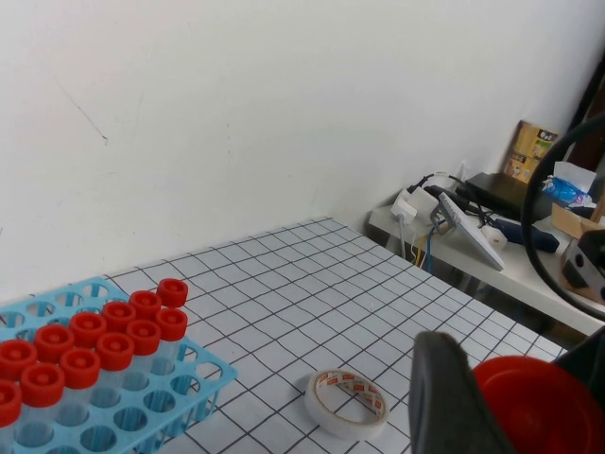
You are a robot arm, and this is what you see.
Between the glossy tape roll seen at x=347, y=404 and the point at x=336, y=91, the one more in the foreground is the glossy tape roll seen at x=347, y=404.
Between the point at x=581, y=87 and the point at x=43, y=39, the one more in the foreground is the point at x=43, y=39.
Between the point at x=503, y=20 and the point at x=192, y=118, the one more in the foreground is the point at x=192, y=118.
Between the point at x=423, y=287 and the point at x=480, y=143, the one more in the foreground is the point at x=423, y=287.
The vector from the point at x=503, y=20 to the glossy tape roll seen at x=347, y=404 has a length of 101.4 centimetres.
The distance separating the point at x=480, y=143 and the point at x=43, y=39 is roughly 125.4 centimetres.
